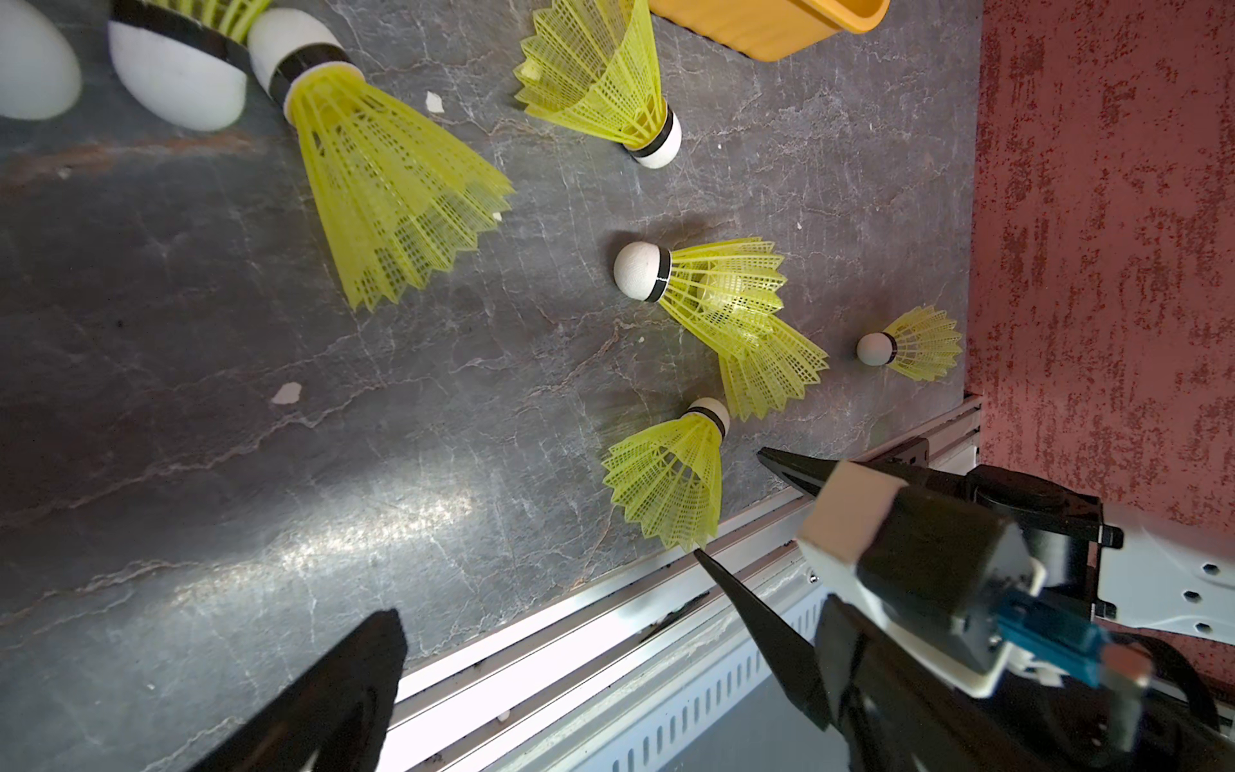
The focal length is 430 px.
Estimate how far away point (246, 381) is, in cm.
14.3
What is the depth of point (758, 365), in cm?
24.3
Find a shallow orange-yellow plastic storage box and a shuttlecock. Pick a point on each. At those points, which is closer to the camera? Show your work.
Shallow orange-yellow plastic storage box: at (761, 27), depth ≈ 23.2 cm
Shuttlecock: at (598, 100), depth ≈ 16.5 cm
Compare the depths: 16.5 < 23.2
Closer to the camera: shuttlecock
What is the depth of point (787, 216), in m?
0.313
